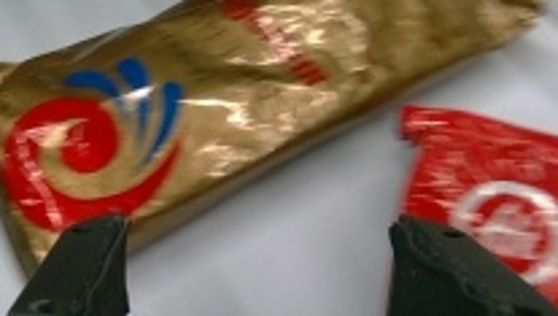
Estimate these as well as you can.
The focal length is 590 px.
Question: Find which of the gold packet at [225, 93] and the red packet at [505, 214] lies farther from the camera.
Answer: The gold packet is the more distant one.

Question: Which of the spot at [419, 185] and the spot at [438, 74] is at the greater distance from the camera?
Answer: My answer is the spot at [438, 74].

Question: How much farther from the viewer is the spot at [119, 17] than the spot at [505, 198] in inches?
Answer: The spot at [119, 17] sits 3.5 in further back.

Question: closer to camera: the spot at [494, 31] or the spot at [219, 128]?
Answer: I'd say the spot at [219, 128].

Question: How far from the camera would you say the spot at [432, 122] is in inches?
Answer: About 6.4 in.

